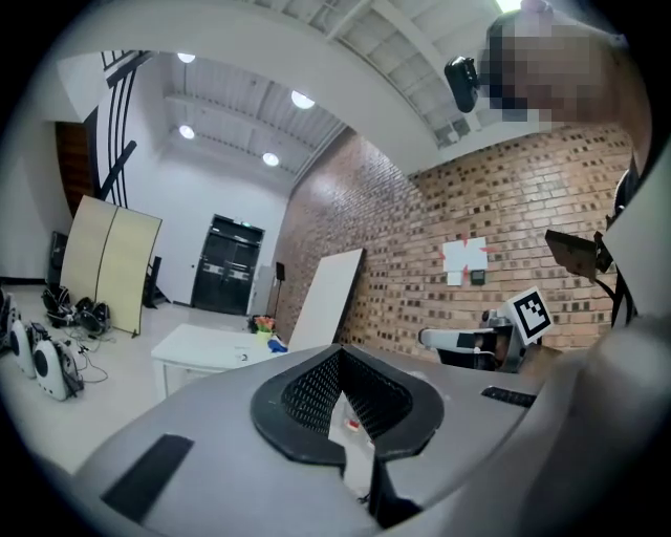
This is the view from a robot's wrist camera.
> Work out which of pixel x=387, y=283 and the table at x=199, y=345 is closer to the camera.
the table at x=199, y=345
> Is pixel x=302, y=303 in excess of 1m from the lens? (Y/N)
Y
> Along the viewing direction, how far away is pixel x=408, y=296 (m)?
1.22m
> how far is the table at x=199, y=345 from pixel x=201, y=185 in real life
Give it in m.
6.35m
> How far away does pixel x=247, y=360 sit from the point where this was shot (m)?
0.75m
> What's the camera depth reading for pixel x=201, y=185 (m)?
4.24m
